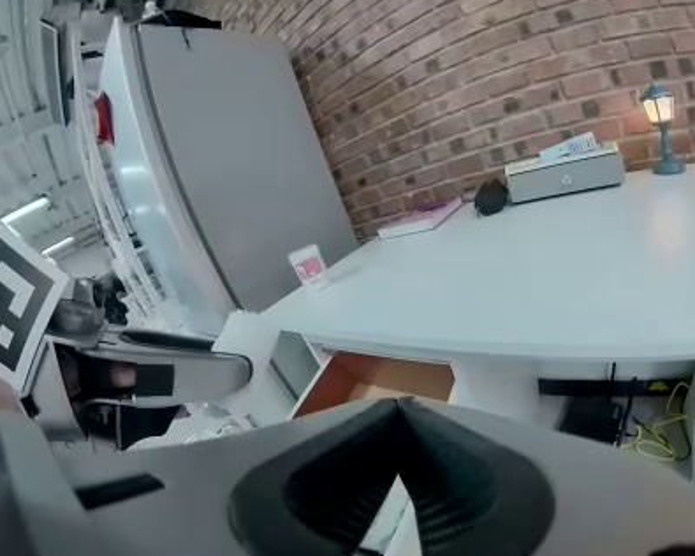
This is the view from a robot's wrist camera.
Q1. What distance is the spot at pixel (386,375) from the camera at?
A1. Estimated at 47.1 cm.

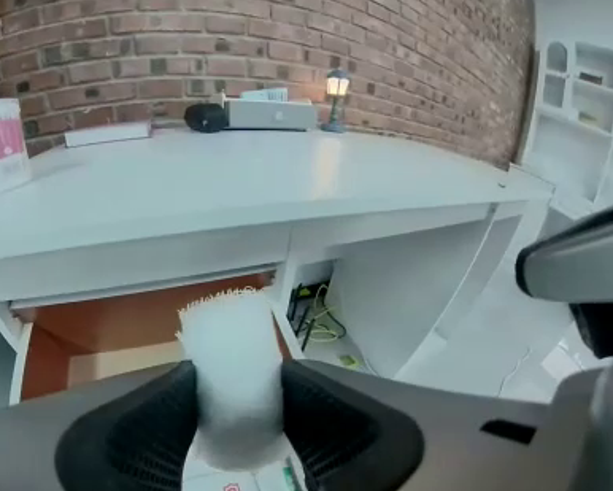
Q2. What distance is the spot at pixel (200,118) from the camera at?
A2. Estimated at 40.1 cm.

